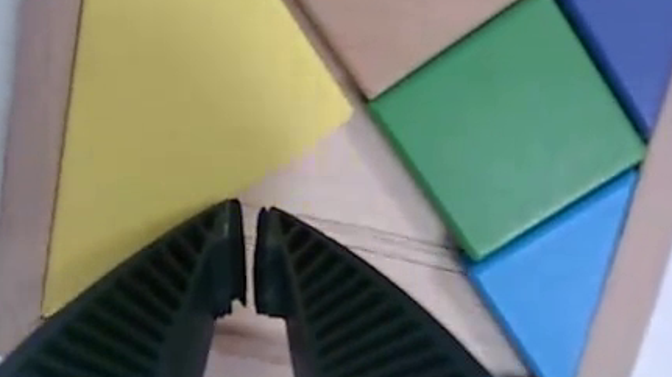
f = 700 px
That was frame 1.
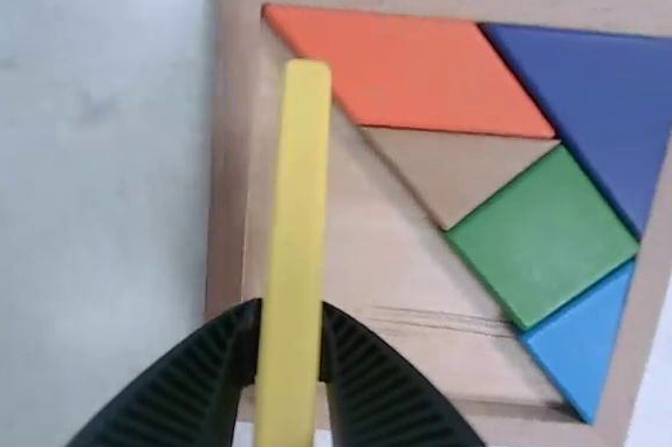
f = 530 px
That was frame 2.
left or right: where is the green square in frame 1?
Right
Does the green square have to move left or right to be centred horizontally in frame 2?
Left
